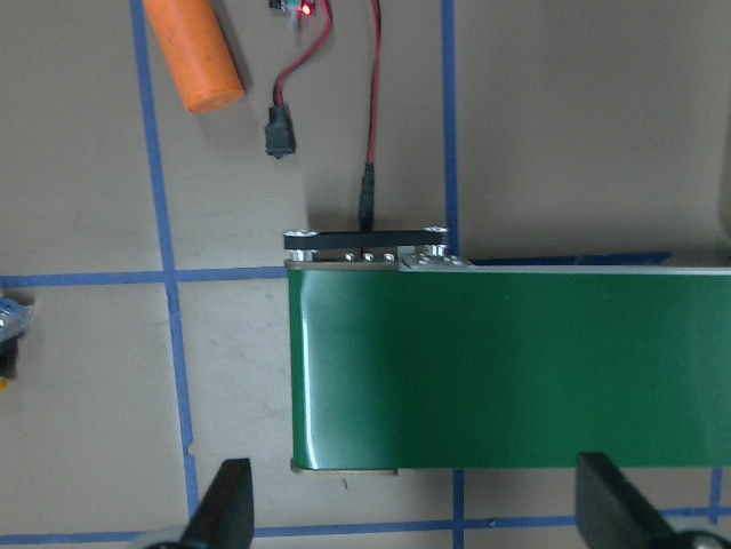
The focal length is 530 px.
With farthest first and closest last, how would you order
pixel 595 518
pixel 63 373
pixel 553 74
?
pixel 63 373 > pixel 553 74 > pixel 595 518

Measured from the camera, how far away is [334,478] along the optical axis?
0.481 m

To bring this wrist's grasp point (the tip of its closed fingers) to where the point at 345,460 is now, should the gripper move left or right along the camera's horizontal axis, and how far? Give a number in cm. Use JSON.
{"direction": "left", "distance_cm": 3.0}

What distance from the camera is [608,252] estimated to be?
1.475ft

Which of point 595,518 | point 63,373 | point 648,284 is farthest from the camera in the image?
point 63,373

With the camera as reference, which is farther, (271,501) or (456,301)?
(271,501)

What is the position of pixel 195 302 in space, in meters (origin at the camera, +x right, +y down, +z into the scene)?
(-0.146, 0.022, 0.449)

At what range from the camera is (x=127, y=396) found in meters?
0.462

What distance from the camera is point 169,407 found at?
1.525ft

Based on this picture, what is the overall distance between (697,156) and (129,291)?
48.7 centimetres

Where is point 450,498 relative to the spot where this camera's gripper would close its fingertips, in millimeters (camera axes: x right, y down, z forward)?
(63, 146, 327)

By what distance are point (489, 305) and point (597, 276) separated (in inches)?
3.18

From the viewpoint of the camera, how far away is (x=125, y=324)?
0.451 metres

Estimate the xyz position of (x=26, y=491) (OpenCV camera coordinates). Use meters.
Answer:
(-0.308, 0.193, 0.475)

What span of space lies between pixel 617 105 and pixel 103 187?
423mm

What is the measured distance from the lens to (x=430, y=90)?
424 mm

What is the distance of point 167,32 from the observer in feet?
1.224

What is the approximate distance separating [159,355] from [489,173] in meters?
0.319

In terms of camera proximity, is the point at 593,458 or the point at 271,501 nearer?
the point at 593,458

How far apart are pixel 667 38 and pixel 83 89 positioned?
0.466m

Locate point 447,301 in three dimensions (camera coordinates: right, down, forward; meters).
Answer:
(0.057, 0.018, 0.383)

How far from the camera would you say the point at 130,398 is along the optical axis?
463 mm

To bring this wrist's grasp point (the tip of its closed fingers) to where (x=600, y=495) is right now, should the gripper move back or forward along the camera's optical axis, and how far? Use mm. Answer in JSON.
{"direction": "back", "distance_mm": 31}

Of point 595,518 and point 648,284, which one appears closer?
point 595,518

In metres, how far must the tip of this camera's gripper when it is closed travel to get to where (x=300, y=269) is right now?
0.231

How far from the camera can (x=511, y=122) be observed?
1.409 ft

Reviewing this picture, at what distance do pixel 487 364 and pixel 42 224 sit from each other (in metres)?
0.374
